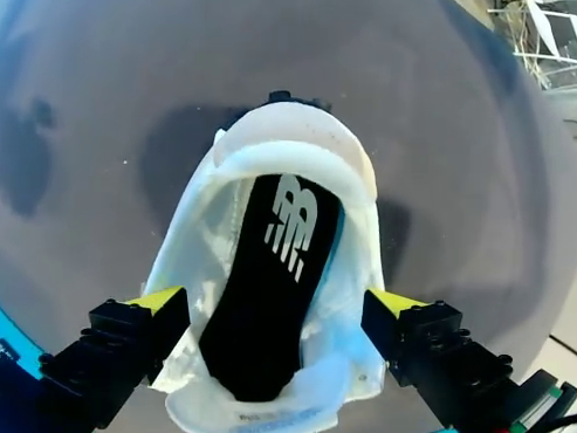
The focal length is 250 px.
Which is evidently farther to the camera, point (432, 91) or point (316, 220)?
point (432, 91)

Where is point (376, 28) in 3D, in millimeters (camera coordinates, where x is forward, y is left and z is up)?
(163, -81, 164)

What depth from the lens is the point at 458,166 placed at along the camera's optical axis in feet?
0.628

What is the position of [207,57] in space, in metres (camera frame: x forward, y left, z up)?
(0.157, 0.062, 0.123)

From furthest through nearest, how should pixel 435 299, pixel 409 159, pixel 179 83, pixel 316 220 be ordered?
pixel 435 299 > pixel 409 159 > pixel 179 83 > pixel 316 220

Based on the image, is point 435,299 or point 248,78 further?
point 435,299

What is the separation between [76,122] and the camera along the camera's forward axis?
0.153m

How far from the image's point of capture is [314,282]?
14.2cm

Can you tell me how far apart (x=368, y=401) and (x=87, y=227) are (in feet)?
1.200

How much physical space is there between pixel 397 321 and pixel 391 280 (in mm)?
139

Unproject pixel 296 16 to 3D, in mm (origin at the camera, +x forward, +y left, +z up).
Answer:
(156, -9, 164)

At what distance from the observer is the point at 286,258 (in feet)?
0.473

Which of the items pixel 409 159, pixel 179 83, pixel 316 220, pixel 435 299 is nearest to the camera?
pixel 316 220

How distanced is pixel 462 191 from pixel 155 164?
275 mm

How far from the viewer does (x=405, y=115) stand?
0.179 metres

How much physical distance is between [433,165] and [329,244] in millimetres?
133

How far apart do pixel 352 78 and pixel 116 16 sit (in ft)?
0.779

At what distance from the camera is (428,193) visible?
0.193m

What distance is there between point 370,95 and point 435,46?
107 millimetres

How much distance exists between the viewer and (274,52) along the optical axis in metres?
0.161

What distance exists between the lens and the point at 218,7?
148 mm

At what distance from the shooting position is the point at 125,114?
0.519 ft
